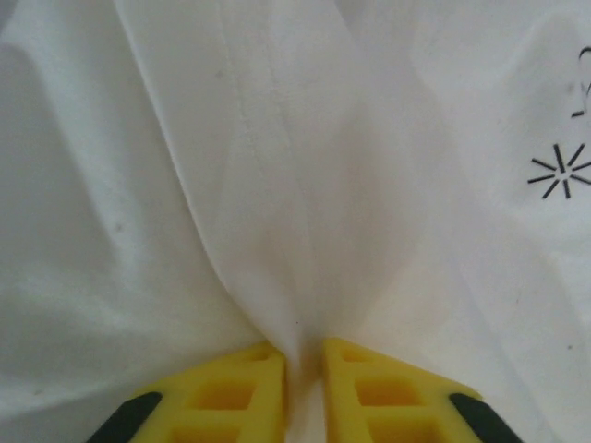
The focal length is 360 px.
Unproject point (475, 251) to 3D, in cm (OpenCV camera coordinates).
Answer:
(5.0, 0.8, 10.3)

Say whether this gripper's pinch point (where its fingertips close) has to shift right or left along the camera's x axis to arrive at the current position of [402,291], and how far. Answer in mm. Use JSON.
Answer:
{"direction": "right", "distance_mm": 26}

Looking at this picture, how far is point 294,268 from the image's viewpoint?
86 mm

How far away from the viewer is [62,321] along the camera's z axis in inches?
2.94

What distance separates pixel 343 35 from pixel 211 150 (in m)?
0.041

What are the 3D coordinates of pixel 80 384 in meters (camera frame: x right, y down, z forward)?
(-0.047, 0.035, 0.077)

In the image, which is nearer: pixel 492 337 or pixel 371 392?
pixel 371 392

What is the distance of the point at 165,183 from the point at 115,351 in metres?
0.038

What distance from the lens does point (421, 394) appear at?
0.064 m

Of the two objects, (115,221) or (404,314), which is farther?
(404,314)

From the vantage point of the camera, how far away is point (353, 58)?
0.085 metres

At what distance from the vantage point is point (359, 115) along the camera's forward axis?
0.280ft

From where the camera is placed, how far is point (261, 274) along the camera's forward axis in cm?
8.4

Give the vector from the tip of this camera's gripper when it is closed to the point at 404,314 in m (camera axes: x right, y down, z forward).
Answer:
(0.027, -0.010, 0.003)

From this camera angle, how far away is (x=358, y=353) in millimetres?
81

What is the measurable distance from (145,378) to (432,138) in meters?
0.092

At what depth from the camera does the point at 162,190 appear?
0.078 meters

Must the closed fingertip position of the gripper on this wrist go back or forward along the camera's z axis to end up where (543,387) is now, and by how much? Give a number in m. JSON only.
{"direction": "forward", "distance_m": 0.021}

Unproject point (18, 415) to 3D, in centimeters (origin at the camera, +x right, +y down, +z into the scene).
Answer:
(-5.7, 4.0, 7.3)

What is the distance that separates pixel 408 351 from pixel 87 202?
0.087m

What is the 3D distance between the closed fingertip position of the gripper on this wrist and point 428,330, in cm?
3.5

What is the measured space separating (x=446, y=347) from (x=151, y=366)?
7.8cm

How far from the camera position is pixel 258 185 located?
3.20 inches

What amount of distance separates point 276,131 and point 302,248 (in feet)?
0.091

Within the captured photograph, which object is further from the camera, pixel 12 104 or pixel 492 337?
pixel 492 337
